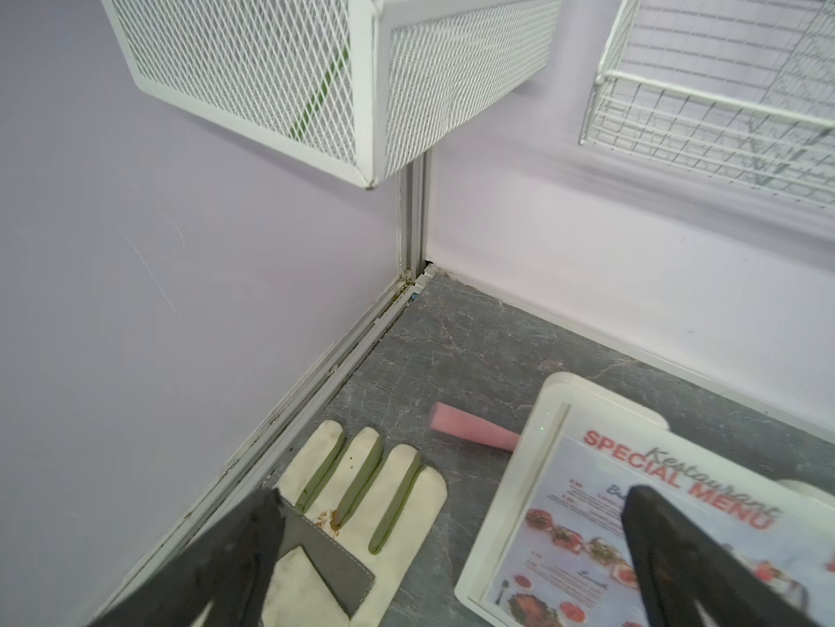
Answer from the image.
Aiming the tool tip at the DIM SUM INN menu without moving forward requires 8 centimeters right and 16 centimeters down.
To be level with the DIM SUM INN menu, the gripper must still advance 7 centimeters.
